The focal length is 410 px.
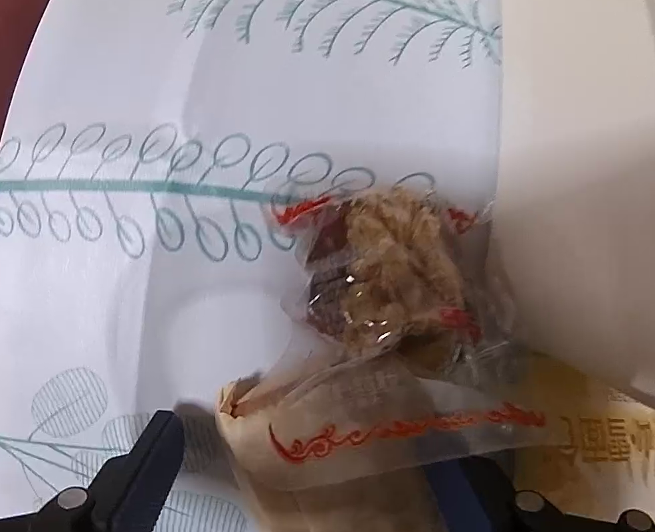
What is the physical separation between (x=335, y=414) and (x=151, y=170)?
3.46 inches

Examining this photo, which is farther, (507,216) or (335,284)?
(507,216)

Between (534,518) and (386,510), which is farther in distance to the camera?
(386,510)

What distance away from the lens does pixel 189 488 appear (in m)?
0.116

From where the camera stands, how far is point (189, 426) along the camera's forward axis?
0.116m

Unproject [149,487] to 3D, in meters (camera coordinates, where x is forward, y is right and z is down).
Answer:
(0.079, -0.042, 0.052)

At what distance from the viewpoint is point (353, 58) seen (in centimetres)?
12.5

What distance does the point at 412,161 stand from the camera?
0.422 ft

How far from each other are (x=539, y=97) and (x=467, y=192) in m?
0.042

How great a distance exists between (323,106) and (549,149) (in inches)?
2.71

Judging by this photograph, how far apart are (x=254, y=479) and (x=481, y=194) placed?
11.6cm

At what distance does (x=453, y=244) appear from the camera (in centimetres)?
10.7

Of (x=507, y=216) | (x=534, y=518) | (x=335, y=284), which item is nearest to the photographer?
(x=534, y=518)

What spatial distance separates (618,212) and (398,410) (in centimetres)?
6.5

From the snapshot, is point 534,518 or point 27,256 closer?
point 534,518

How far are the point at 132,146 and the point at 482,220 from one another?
116mm

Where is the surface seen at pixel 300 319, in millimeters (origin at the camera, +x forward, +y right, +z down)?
(122, -8, 16)

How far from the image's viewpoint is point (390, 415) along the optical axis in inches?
3.38

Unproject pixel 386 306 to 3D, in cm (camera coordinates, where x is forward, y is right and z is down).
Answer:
(9.5, 1.4, 0.9)

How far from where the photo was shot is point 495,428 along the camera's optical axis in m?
0.086

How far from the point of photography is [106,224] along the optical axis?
0.112 meters

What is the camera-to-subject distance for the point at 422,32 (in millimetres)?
130

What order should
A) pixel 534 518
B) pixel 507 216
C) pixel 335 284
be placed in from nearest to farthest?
pixel 534 518 < pixel 335 284 < pixel 507 216
